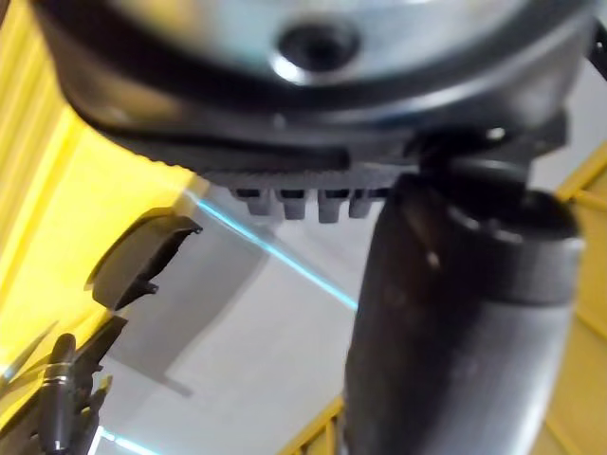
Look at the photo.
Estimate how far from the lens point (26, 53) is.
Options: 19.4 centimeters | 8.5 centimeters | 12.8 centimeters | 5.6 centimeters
12.8 centimeters

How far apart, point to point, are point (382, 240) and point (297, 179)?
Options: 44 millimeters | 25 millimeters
25 millimeters

